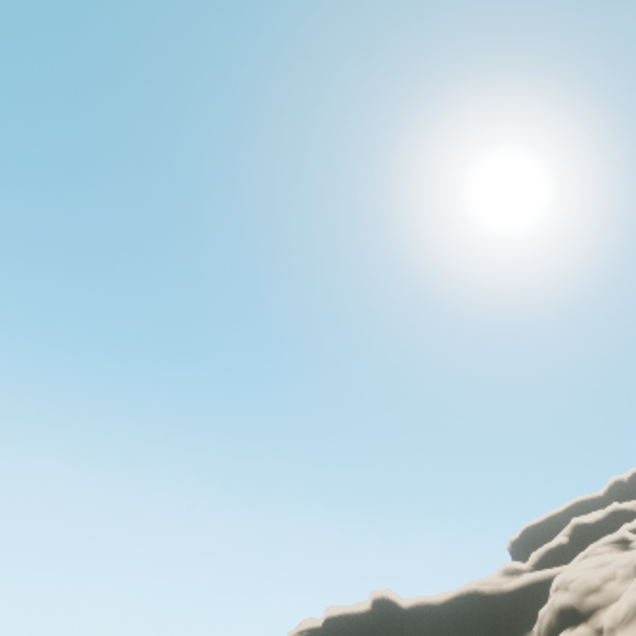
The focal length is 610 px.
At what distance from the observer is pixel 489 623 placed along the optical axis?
38.2 m

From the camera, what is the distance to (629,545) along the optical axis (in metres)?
38.1

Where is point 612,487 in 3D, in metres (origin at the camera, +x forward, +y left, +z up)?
(52.35, -26.38, -15.04)

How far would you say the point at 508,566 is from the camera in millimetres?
42187

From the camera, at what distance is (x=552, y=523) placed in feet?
186

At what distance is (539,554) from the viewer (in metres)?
42.9

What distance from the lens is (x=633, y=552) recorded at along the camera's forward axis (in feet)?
112

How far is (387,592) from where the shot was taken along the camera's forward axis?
4350cm

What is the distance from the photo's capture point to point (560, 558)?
1672 inches

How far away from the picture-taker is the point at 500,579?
133 feet
